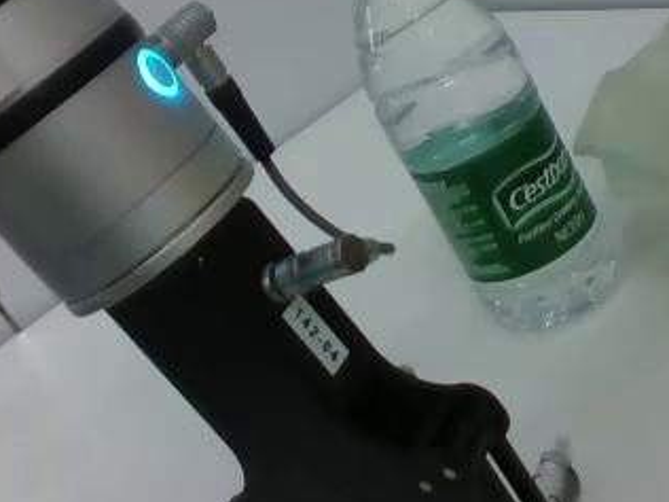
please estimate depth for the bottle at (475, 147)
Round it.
47 cm
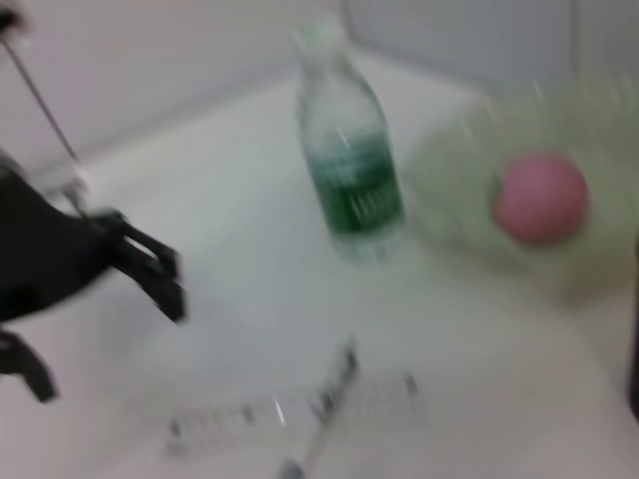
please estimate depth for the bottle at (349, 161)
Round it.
40 cm
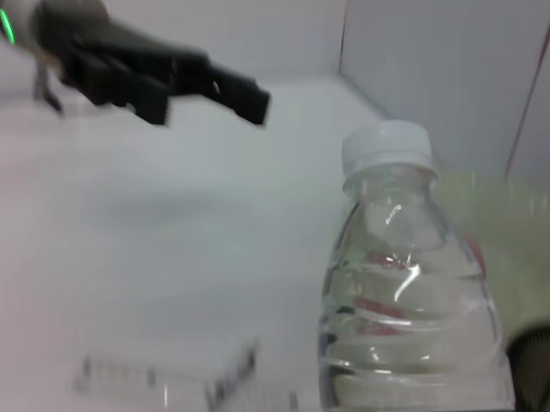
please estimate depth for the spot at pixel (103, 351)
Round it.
41 cm
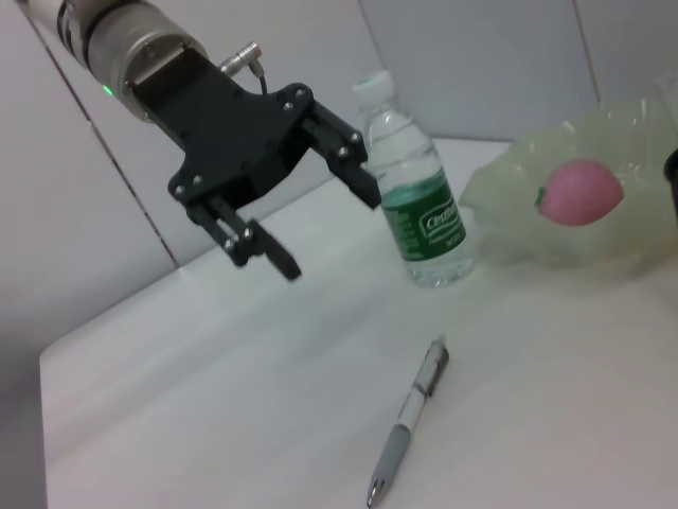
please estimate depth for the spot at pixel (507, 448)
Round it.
36 cm
